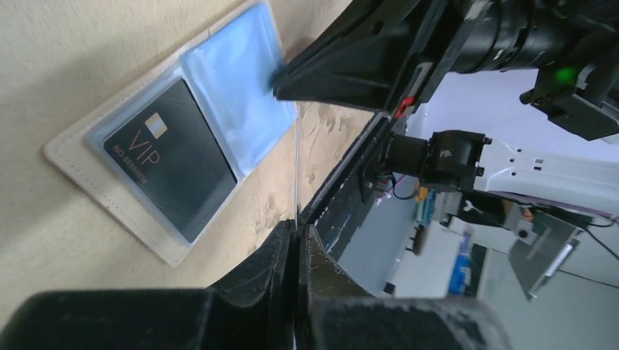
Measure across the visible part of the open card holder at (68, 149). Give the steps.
True span ≈ 15.5 cm
Edges: (107, 211), (274, 23)
Span in the image = √((274 - 107)² + (211 - 23)²) = 251 px
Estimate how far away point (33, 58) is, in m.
0.12
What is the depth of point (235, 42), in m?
0.19
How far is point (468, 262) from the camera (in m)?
2.98
